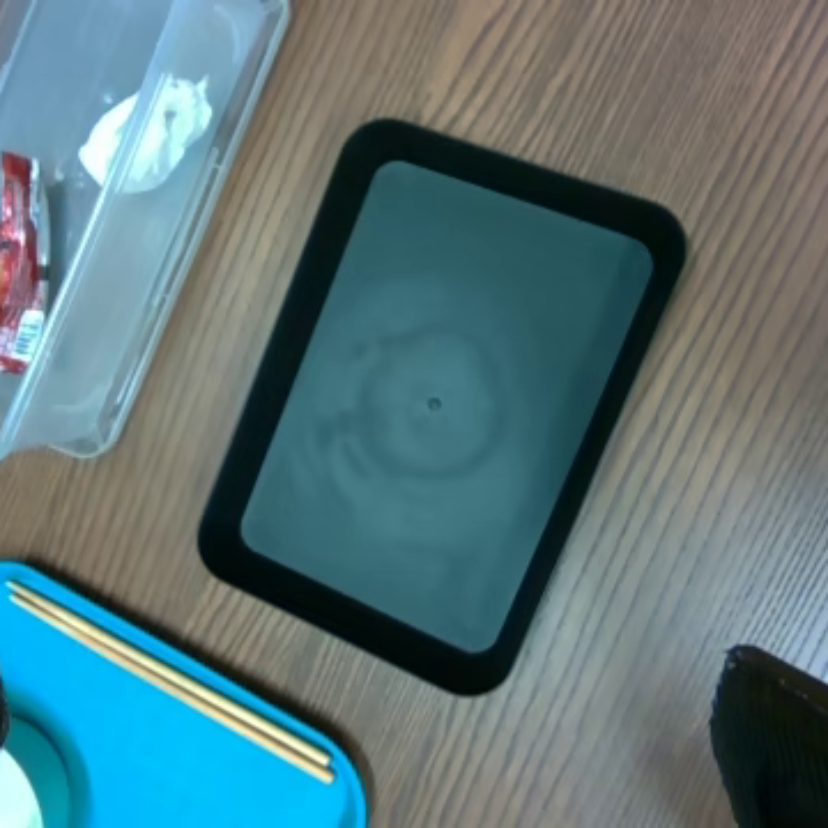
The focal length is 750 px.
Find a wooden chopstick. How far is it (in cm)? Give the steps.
Position in the image: (180, 686)
Edges: (12, 593), (332, 771)
Size in the image = sqrt((332 - 12)**2 + (771 - 593)**2) = 366 px
Physical size ~ 23.8 cm
Distance = focal length * physical size / size in the image = 750 * 23.8 / 366 = 48.8 cm
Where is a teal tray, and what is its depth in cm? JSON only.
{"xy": [164, 769], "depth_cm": 47.1}
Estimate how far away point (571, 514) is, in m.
0.413
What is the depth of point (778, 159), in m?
0.388
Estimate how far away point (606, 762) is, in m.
0.412
